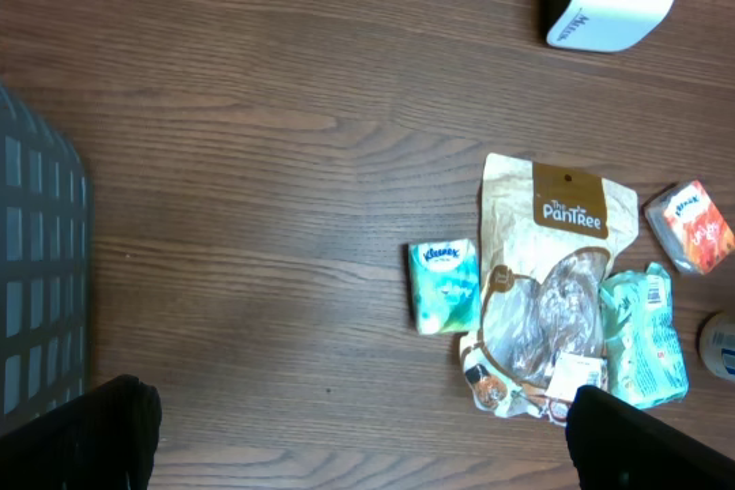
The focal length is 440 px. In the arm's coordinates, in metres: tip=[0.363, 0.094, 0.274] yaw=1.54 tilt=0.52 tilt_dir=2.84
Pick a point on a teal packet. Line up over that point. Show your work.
Teal packet: at (648, 381)
Spot straight below the gripper: (306, 300)
Gap right in the image: about 0.300 m
Gap up in the image: about -0.069 m
Image right, in the arm's axes = (cos(yaw), sin(yaw)) = (cos(1.54), sin(1.54)) = (0.031, 1.000)
Image up, in the arm's axes = (-sin(yaw), cos(yaw)) = (-1.000, 0.031)
Move = gap right * image right + gap up * image up = 0.300 * (0.031, 1.000) + (-0.069) * (-1.000, 0.031) = (0.078, 0.298) m
Goal = tip + move = (0.363, 0.094) + (0.078, 0.298) = (0.441, 0.392) m
Length of the move = sqrt(0.078^2 + 0.298^2) = 0.308 m
Lined up before moving (within 0.02 m)? 0.308 >= 0.02, so no
